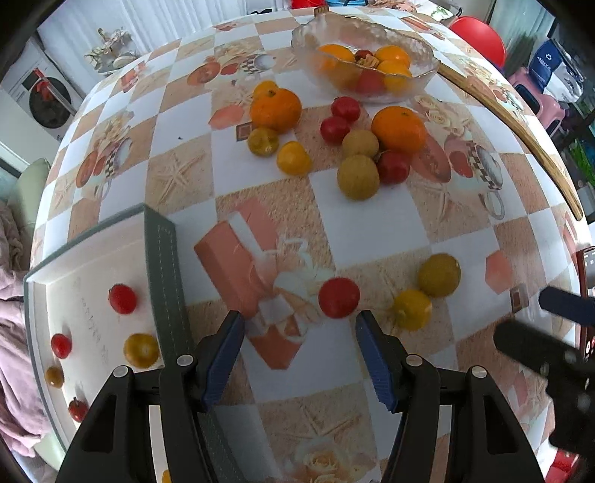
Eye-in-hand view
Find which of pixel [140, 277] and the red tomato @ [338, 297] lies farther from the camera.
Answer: pixel [140, 277]
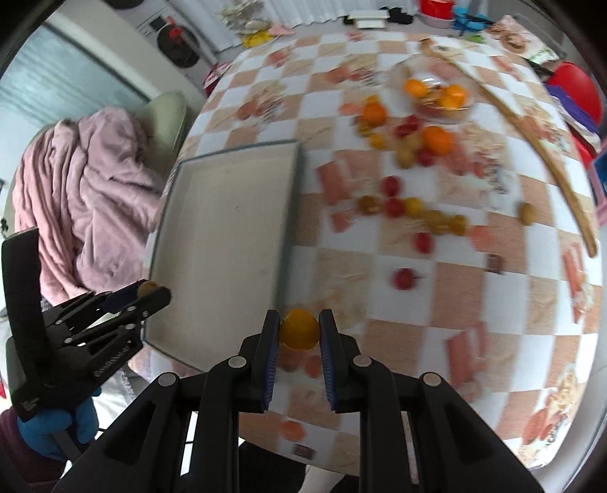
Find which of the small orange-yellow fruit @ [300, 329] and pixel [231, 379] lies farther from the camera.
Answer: small orange-yellow fruit @ [300, 329]
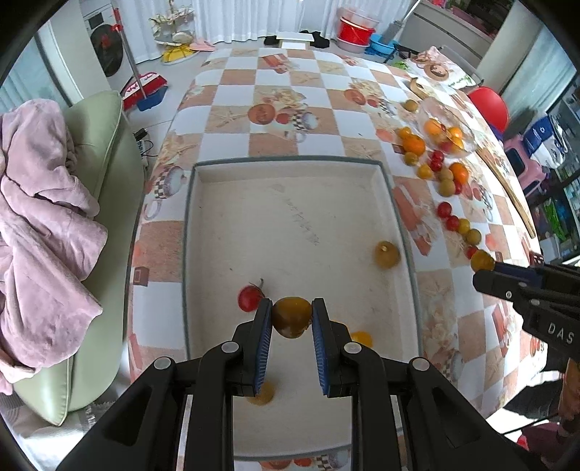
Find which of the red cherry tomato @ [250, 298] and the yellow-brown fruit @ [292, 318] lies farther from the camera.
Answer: red cherry tomato
